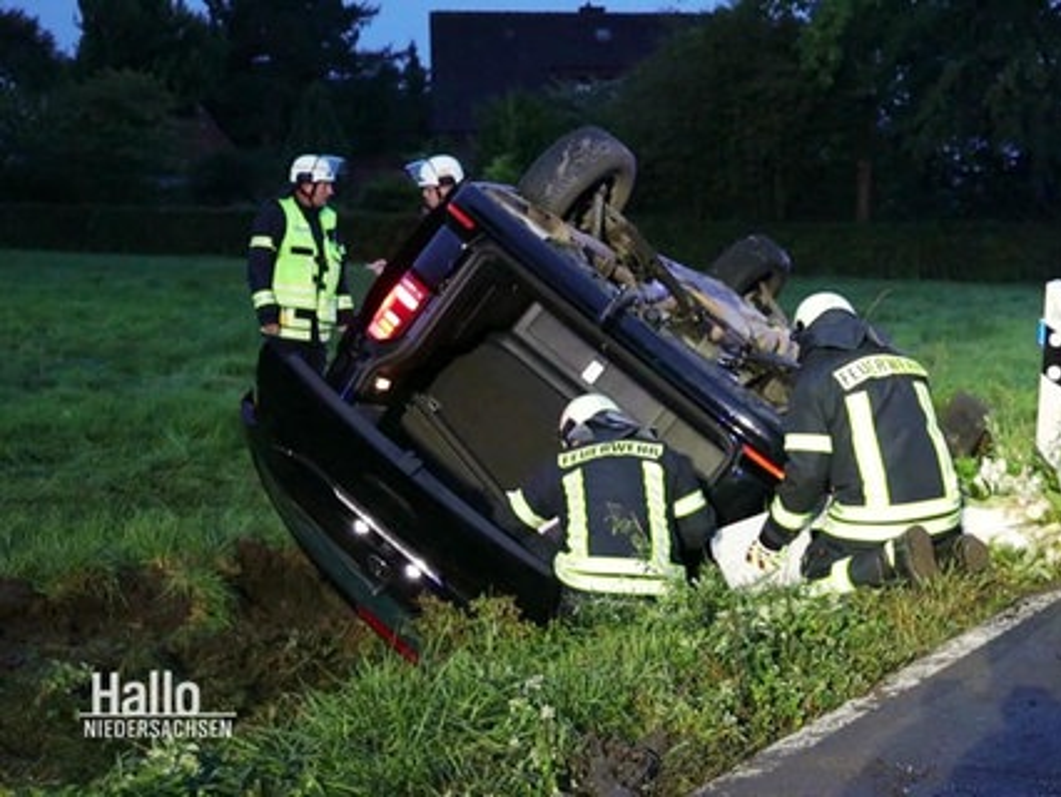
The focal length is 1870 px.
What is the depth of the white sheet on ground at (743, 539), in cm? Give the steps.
Opposite edges: (710, 543), (809, 543)
Actual size ≈ 34.4 cm
Size in pixels = 809 − 710 = 99 px
Depth = focal length × actual size / size in pixels = 1870 × 34.4 / 99 = 649.8 cm
